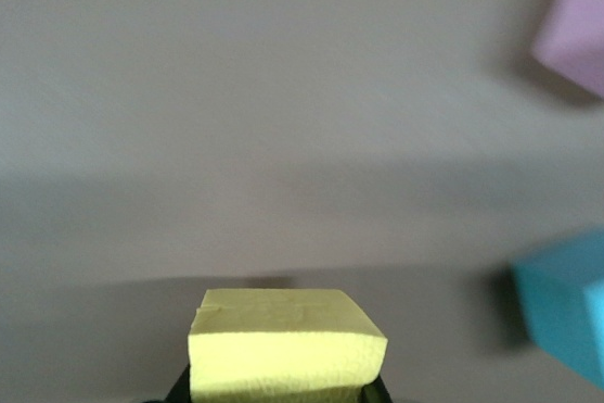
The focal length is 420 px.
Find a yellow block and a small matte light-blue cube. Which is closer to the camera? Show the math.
Yellow block: pixel (283, 359), depth ~ 12.6 cm
Small matte light-blue cube: pixel (585, 288), depth ~ 20.1 cm
Comparison: 12.6 < 20.1
Closer to the camera: yellow block
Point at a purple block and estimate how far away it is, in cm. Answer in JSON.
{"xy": [594, 39], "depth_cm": 19.6}
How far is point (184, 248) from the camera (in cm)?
21.8
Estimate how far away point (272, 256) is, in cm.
22.7
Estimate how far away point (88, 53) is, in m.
0.196
